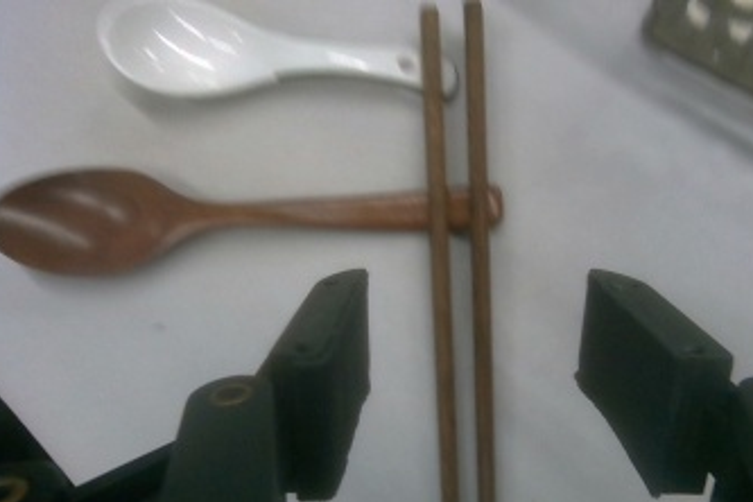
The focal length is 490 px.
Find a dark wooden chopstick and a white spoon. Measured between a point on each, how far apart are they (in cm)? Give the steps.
Dark wooden chopstick: pixel (433, 98), depth ≈ 18.6 cm
White spoon: pixel (179, 46), depth ≈ 19.1 cm
Gap in the image plane ≈ 10.1 cm
Depth gap = 19.1 - 18.6 = 0.5 cm
Straight-line distance = sqrt(gap in the image plane^2 + depth gap^2) = sqrt(10.1^2 + 0.5^2) = 10.1 cm
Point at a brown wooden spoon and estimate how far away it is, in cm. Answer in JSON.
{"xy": [80, 222], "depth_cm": 17.2}
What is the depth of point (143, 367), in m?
0.176
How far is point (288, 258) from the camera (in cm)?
18.3
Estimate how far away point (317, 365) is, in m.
0.070
